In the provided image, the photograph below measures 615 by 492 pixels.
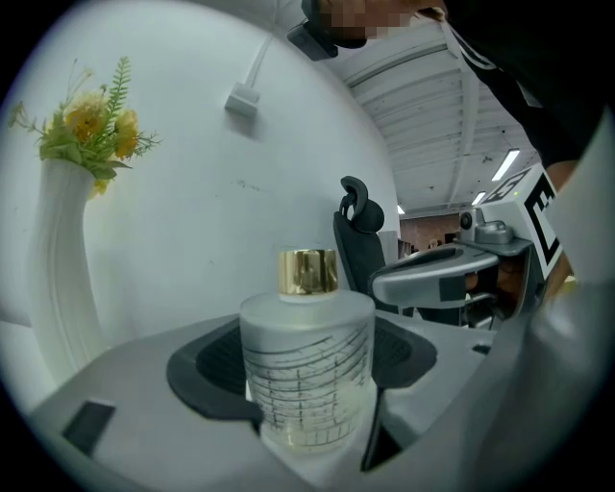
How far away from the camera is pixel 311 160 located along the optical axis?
19.00 inches

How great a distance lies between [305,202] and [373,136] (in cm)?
150.0

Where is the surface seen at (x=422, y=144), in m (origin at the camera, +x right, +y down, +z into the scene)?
(1.891, -1.655, 1.747)

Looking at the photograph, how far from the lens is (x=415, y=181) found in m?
2.919

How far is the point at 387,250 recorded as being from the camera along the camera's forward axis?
0.900 metres

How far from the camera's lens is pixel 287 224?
0.387 meters

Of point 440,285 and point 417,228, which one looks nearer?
point 440,285

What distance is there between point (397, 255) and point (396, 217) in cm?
88.2

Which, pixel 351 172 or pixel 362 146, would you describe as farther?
pixel 362 146

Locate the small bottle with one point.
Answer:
(306, 370)

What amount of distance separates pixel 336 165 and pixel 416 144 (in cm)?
240.7

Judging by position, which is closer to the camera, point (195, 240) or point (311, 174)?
point (195, 240)

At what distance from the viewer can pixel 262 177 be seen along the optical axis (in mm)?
336

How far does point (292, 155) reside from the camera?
416 mm

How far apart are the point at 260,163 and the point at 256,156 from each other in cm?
2.3

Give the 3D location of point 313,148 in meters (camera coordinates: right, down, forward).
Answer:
(0.020, -0.368, 0.497)

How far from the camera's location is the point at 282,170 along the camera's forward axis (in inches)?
15.03

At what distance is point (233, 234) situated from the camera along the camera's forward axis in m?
0.278
